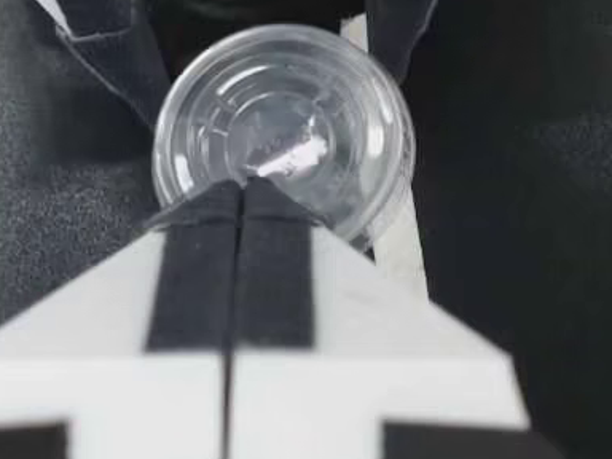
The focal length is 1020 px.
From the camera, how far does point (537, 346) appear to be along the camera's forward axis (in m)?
0.20

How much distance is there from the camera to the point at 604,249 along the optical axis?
0.670 feet

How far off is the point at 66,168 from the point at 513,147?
9.6cm

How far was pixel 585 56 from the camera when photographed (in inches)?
8.44

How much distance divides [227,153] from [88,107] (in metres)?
0.07

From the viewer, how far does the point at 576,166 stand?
209mm

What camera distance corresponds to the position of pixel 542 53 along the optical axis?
0.22 meters

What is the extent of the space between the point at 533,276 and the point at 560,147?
27mm

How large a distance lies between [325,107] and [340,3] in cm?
6.6

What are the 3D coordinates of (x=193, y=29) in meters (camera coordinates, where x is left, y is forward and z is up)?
(0.025, 0.227, 0.045)

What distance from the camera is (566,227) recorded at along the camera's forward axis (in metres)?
0.21

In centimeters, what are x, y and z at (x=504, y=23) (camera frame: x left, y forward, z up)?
(-4.2, 21.8, 4.4)

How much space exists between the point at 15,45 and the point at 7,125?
0.065 ft

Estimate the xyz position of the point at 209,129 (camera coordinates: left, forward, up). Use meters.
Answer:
(0.016, 0.166, 0.016)

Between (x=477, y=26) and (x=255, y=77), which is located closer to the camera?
(x=255, y=77)

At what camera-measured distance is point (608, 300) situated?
202 mm

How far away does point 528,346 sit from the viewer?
0.661ft

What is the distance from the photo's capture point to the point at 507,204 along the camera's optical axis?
0.21 metres

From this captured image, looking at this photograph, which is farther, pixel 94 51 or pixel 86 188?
pixel 86 188

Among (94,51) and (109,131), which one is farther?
(109,131)

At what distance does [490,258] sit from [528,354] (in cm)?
2.0
